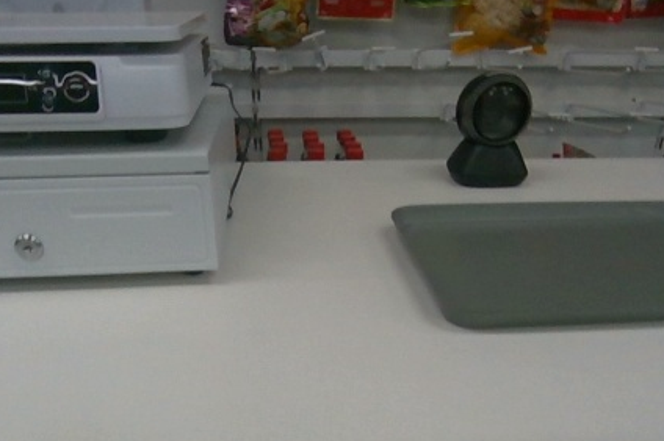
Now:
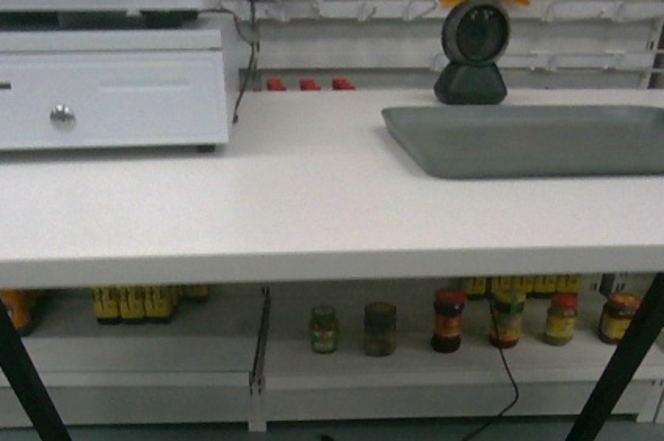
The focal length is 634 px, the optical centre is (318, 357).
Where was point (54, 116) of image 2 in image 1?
[19, 245]
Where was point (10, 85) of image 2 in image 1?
out of view
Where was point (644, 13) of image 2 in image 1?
out of view
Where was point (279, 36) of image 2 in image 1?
[281, 84]
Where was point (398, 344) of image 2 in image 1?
hidden
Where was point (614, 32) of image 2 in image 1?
[635, 80]
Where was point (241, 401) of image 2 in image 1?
out of view
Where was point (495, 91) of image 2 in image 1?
[515, 173]
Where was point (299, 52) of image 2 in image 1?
[303, 101]
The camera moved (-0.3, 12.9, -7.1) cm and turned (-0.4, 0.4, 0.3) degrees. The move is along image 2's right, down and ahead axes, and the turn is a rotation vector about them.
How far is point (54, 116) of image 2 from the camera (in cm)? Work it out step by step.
Same point in image 1: (19, 245)
Lens distortion: small
With the camera's turn undone = (19, 245) rotated by (0.4, -0.4, -0.3) degrees = (13, 242)
Shift in y = 242 - 116 = 126 px
Pixels from centre = 242 - 357 = -115 px
Depth = (focal length × move down - pixels from centre × move ahead) / shift = (634 × 12.9 - (-115) × (-7.1)) / 126 = (8178.6 - 816.5) / 126 = 7362.1 / 126 = 58.4 cm
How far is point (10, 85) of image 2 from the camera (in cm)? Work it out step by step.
Same point in image 1: out of view, so can't triangulate
Depth by eye ≈ 56.4 cm
